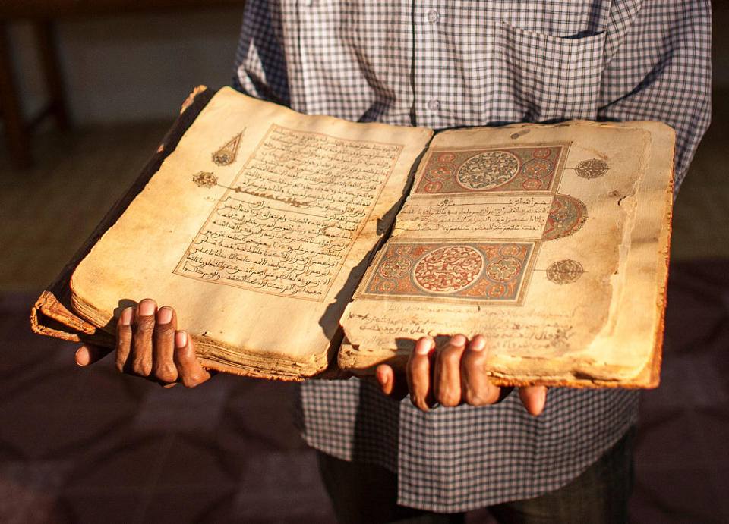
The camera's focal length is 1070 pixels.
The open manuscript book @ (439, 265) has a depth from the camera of 83.5 centimeters.
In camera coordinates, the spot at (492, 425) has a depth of 108.8 centimeters.
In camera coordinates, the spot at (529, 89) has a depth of 99.8 centimeters.
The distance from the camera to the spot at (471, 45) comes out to 99.9 centimeters.
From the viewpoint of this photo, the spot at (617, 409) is 111.8 centimeters away.
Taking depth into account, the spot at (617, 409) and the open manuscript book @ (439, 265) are 38.0 centimeters apart.
